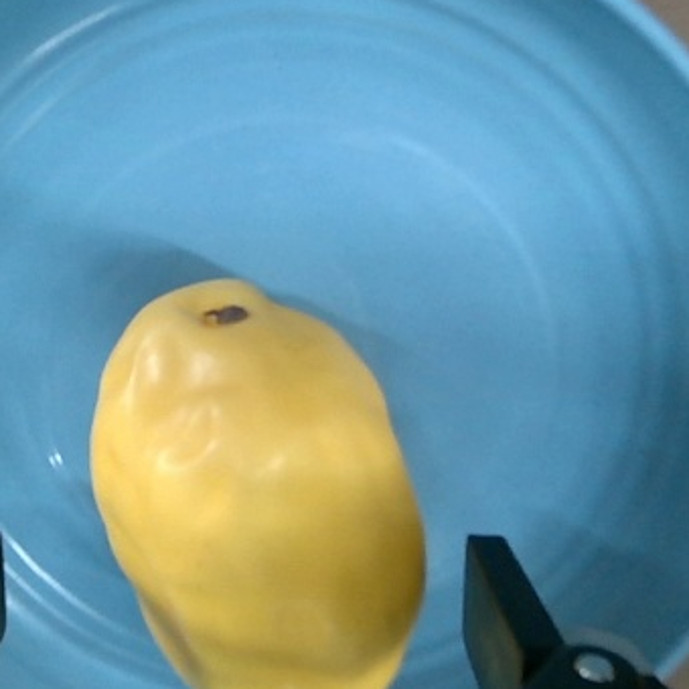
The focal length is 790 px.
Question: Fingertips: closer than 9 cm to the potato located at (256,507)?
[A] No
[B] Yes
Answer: [B] Yes

